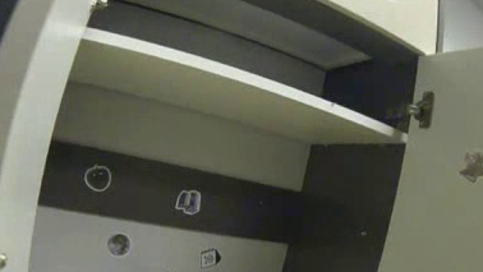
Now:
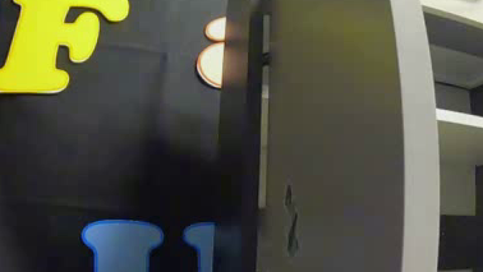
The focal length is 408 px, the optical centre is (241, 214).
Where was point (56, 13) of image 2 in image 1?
out of view
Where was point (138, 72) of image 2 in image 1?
[4, 0]
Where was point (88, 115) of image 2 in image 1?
out of view
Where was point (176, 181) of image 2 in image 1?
hidden
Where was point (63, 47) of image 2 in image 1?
out of view
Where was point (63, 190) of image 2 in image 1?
out of view
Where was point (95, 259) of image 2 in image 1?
out of view
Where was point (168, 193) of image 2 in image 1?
out of view
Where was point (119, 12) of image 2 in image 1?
out of view
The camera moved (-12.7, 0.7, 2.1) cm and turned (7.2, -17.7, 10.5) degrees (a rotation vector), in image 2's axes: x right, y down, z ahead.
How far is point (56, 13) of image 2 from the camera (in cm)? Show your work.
Same point in image 1: out of view, so can't triangulate
Depth ≈ 75.5 cm
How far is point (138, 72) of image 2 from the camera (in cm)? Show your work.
Same point in image 1: (4, 0)
Lens distortion: too large to triangulate
Depth ≈ 81.2 cm
